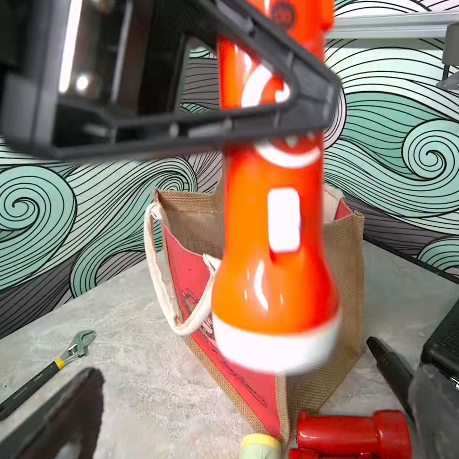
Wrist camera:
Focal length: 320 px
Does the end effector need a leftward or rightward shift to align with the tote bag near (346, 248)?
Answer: right
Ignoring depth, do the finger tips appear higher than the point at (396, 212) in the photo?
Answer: no
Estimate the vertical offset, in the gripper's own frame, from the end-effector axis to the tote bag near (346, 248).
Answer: 4.7 inches down
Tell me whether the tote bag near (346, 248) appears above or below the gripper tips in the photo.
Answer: above
